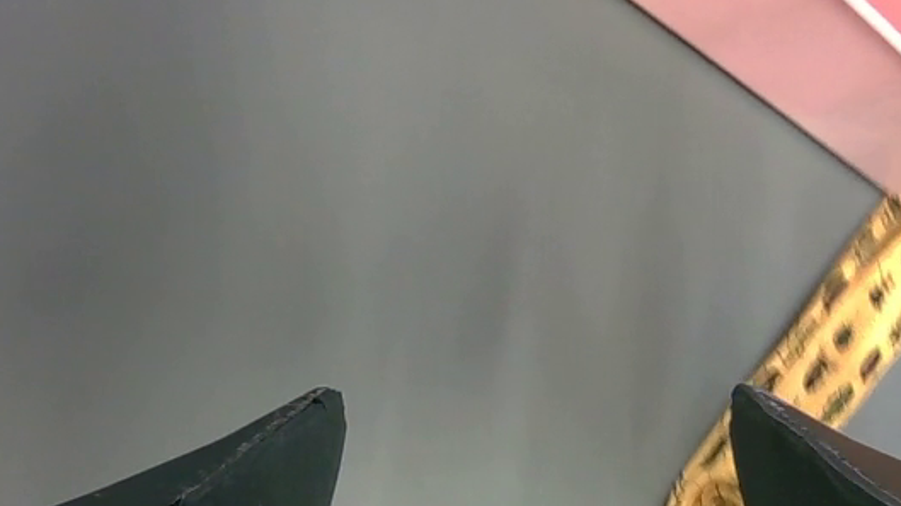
axial distance tip to the pink tray at (803, 0): 6.5 inches
